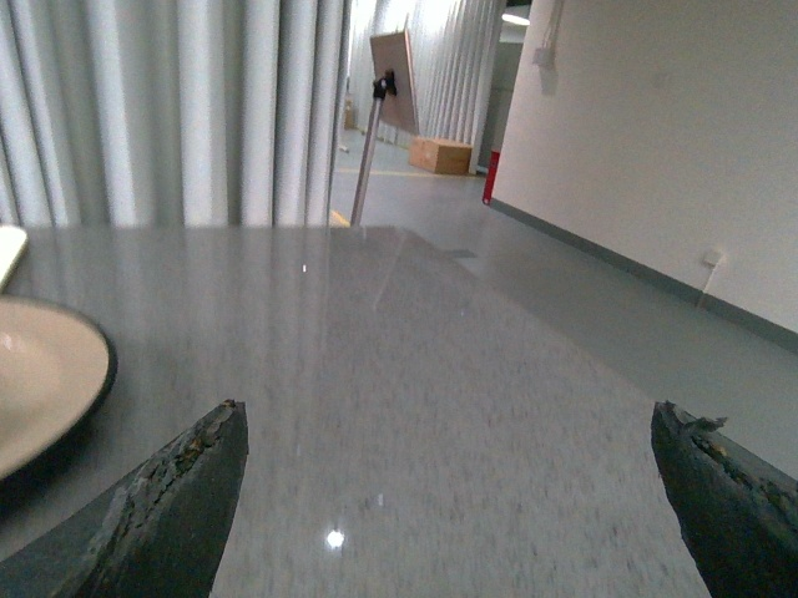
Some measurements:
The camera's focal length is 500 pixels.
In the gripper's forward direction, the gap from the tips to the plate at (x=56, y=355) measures 0.17m.
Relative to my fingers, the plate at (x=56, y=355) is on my left.
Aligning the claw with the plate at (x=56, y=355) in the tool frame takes 0.22m to the left and 0.11m down.
